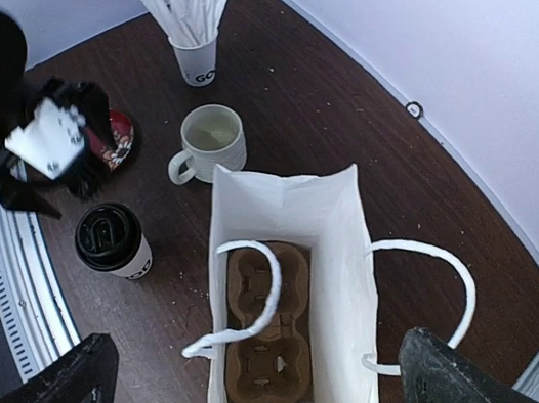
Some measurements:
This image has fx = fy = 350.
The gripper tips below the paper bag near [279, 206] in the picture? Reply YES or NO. YES
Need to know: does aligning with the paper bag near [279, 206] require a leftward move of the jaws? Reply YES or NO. NO
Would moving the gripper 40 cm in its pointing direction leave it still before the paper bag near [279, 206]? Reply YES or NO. NO
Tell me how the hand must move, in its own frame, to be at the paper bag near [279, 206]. right by 2.1 cm; down by 6.3 cm; forward by 20.6 cm
